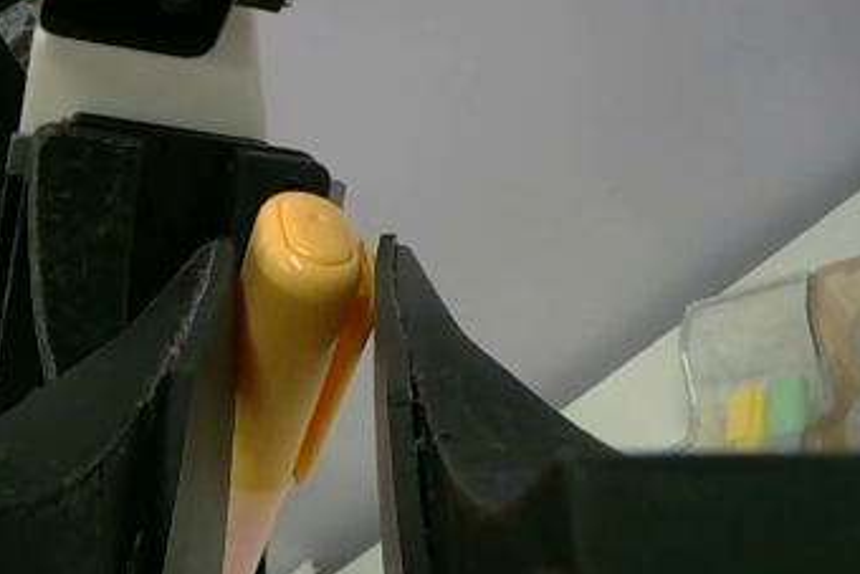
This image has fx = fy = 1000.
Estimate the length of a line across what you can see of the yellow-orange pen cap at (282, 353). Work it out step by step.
Actual size ≈ 4.7 cm
Edge pixels: (249, 487), (322, 197)
Apparent size = √((322 − 249)² + (487 − 197)²) = 299 px
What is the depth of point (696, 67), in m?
0.716
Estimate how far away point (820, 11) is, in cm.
72.0
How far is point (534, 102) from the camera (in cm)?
70.3
